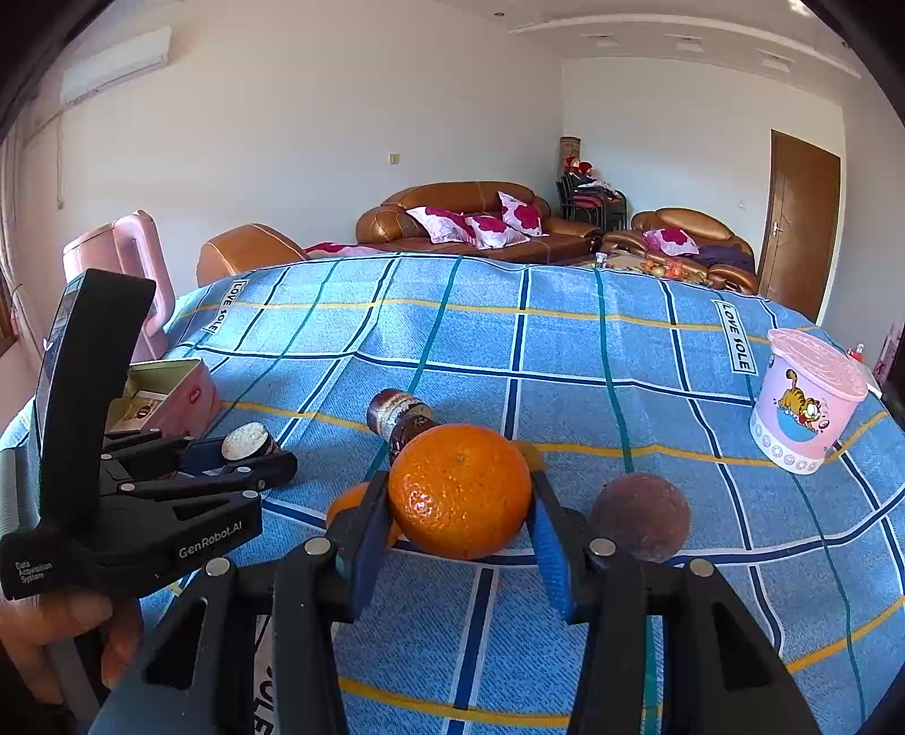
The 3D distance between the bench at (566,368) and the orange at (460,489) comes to 20.8 cm.
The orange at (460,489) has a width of 4.5 cm.
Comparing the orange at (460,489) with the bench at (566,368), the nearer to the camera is the orange.
